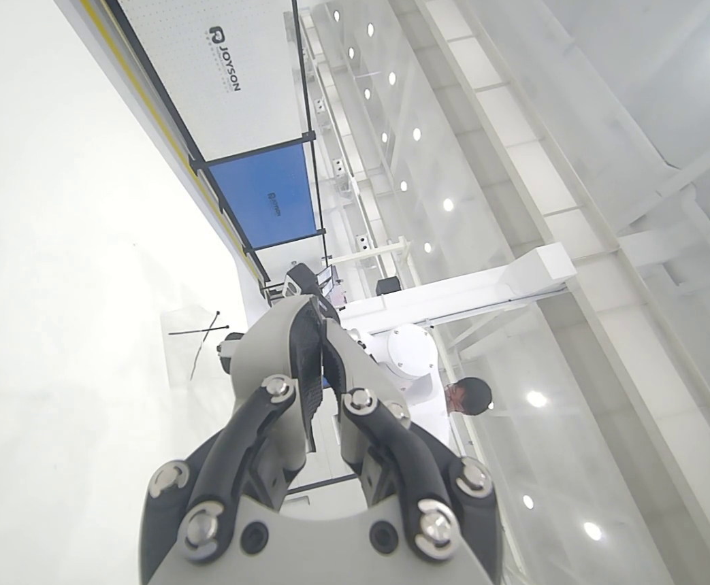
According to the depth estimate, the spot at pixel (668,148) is 306 centimeters from the camera.
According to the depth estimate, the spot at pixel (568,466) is 356 centimeters from the camera.
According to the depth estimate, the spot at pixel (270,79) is 171 centimeters from the camera.
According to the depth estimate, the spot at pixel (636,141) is 330 centimeters from the camera.
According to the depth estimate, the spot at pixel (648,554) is 300 centimeters from the camera.
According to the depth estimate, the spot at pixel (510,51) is 429 centimeters from the camera.
